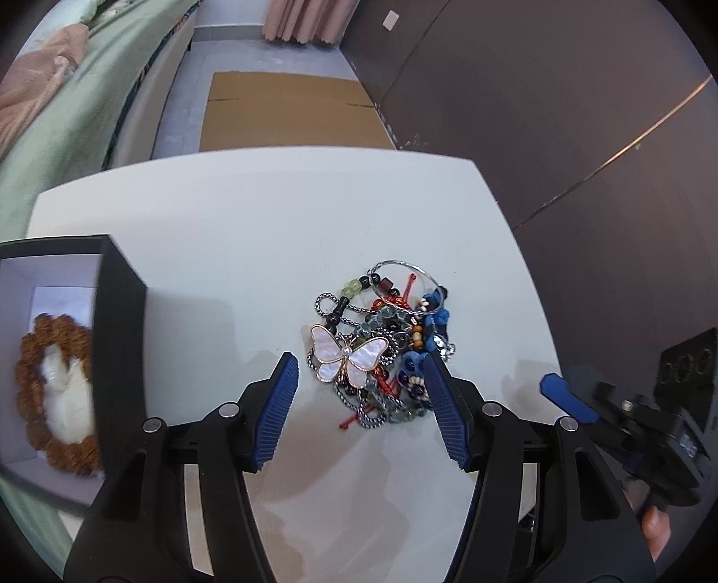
Tell me how far into the scene the point at column 265, row 90 sits, measured from the camera. -> The distance between the lens and the point at column 265, row 90 is 0.828 m.
What's the camera-distance offset of the point at column 500, row 183 beyond the point at column 128, row 254? -> The point at column 500, row 183 sits deeper in the scene than the point at column 128, row 254, by 0.483 m.
Which is the far one, the point at column 565, row 406 or the point at column 482, row 147? -> Comparing the point at column 565, row 406 with the point at column 482, row 147, the object at greater depth is the point at column 482, row 147.
Which of the point at column 293, row 393 and the point at column 144, row 154 is the camera farther from? -> Depth comparison of the point at column 293, row 393 and the point at column 144, row 154: the farther is the point at column 144, row 154.
How far apart are the point at column 565, row 406 and the point at column 265, row 90 in real space, point to point? -> The vector from the point at column 565, row 406 to the point at column 265, row 90 has a length of 1.209 m.
What's the straight distance from the point at column 144, row 154 over to the point at column 500, row 183? -> The 3D distance between the point at column 144, row 154 and the point at column 500, row 183 comes to 0.863 m.
